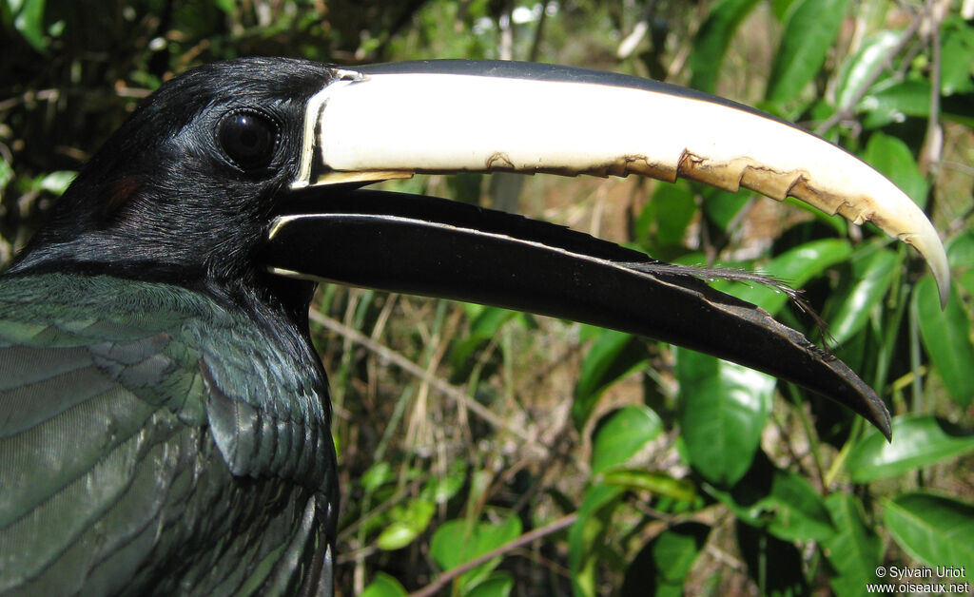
Q: What is the depth value of the green leaf at (791, 272)? Report lengths in m.
A: 0.302 m from the camera.
